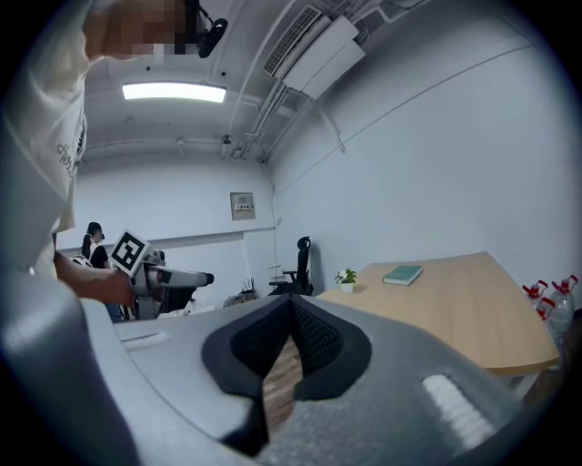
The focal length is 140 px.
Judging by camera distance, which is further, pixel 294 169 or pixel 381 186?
pixel 294 169

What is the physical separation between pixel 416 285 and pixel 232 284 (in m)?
2.491

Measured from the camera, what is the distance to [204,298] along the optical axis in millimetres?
1954

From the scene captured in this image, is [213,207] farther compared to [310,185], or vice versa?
[213,207]

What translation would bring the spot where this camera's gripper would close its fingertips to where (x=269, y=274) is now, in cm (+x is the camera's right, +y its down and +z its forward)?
(-42.5, 80.1, 245.5)

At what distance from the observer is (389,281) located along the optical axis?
0.689 m

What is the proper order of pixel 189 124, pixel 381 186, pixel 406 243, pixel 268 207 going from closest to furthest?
pixel 406 243, pixel 381 186, pixel 189 124, pixel 268 207

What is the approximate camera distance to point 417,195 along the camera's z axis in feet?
2.881

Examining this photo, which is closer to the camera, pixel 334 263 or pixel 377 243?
pixel 377 243

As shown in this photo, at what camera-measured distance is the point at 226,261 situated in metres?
2.248

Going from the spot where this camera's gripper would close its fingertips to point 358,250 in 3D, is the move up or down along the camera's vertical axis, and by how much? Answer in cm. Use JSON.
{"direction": "down", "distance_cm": 17.3}

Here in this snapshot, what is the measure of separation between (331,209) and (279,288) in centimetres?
124.7

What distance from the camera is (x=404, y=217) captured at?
39.28 inches

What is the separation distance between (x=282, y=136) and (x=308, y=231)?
1767mm

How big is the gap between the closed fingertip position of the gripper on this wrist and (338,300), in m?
0.698

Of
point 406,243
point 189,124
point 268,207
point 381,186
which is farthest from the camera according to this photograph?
point 268,207

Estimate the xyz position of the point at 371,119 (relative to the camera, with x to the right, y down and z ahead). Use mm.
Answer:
(812, -1131, 1061)

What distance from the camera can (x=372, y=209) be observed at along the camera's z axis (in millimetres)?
1244

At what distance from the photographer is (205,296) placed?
1.971 metres

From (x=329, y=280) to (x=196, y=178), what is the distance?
108.52 inches

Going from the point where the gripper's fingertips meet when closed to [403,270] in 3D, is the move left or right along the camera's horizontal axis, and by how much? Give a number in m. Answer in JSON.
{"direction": "right", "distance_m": 0.728}

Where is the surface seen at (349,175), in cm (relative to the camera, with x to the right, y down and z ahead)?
(63.9, -61.0, 139.9)

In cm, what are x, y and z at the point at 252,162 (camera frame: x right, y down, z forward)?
(-84.3, -144.0, 268.6)

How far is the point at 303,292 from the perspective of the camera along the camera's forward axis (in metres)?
1.668

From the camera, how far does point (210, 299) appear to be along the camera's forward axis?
6.570 feet

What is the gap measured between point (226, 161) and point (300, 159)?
58.66 inches

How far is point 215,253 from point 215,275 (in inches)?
14.83
